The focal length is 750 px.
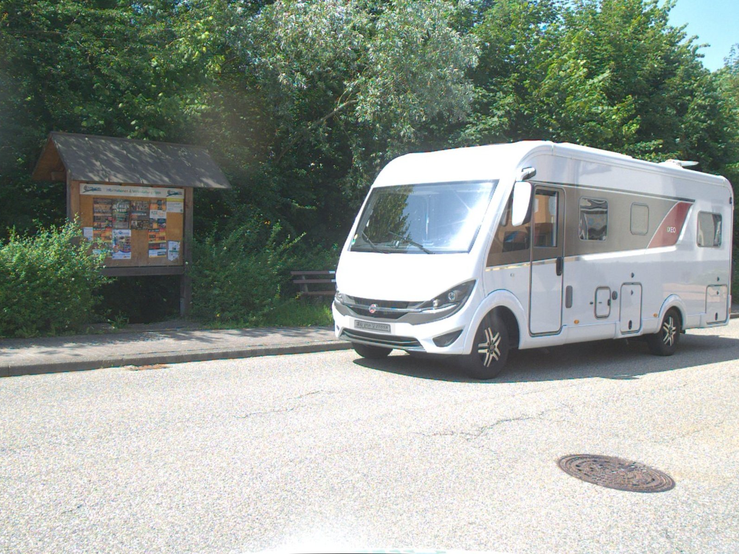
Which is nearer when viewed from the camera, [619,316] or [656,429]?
[656,429]

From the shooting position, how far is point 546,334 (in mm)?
9063

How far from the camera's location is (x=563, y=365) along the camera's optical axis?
9.75 meters

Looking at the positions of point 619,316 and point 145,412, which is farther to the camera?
point 619,316

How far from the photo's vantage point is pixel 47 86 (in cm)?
1290

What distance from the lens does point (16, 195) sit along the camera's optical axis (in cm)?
1134

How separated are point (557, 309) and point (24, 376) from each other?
6094mm

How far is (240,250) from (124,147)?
3.62 m

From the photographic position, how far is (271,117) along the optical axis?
16.5 metres

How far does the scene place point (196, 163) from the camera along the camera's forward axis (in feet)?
38.0

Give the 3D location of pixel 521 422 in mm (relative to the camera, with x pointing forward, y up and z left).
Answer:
(6535, -1204, -1323)

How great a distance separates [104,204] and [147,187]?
0.70 metres

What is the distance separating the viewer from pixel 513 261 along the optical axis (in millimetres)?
8579

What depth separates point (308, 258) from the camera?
589 inches

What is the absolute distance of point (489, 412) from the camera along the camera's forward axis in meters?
6.77

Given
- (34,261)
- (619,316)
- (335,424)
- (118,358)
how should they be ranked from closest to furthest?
(335,424) < (118,358) < (34,261) < (619,316)

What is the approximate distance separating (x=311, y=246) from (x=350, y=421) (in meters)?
11.8

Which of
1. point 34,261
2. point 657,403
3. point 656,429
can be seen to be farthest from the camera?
point 34,261

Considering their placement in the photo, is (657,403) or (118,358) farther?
(118,358)

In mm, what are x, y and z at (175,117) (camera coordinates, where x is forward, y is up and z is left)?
(11607, 2385, 3041)

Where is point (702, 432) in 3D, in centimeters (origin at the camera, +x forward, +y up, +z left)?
(667, -131, -294)

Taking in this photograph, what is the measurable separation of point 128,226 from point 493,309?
5.84m

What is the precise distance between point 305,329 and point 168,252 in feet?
8.04
